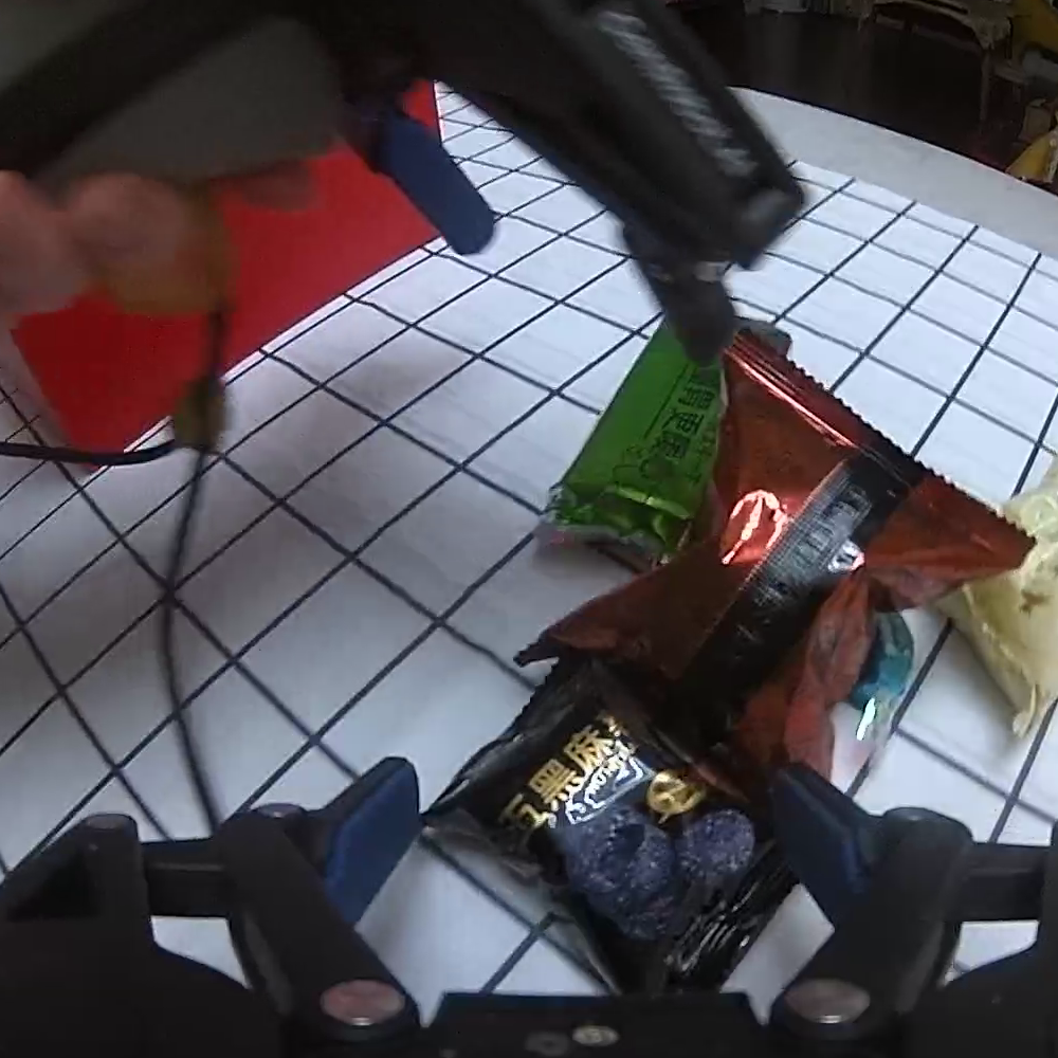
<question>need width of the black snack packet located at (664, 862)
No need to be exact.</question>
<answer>Around 4 centimetres.</answer>
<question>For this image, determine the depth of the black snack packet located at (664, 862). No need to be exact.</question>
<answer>Around 13 centimetres.</answer>
